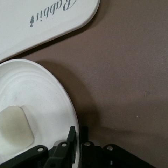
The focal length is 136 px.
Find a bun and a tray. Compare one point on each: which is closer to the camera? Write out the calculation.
Bun: pixel (10, 130), depth ≈ 16.8 cm
Tray: pixel (27, 28), depth ≈ 20.2 cm
Compare the depths: 16.8 < 20.2
Closer: bun
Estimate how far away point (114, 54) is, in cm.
15.1
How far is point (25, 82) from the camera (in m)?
0.19
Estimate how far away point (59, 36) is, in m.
0.18
